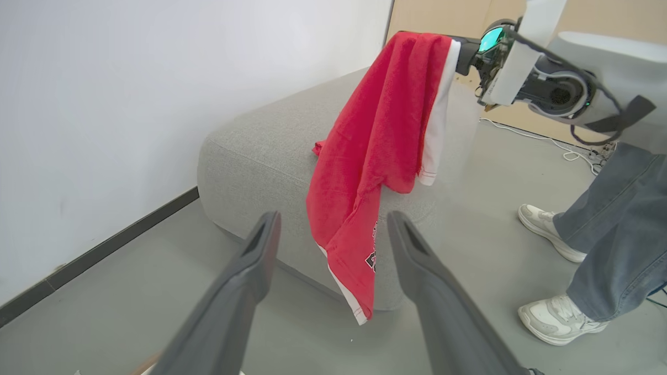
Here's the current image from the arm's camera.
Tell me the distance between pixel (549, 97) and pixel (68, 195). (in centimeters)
Straight line: 83.4 cm.
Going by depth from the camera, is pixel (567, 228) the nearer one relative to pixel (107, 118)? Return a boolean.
false
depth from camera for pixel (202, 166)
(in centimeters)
Its depth is about 62.7 cm.
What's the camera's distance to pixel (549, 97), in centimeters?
21.5 cm or so.
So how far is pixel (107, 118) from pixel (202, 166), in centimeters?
Estimated: 22.2 cm.
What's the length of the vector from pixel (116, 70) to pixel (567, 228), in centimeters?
The distance is about 133.1 cm.
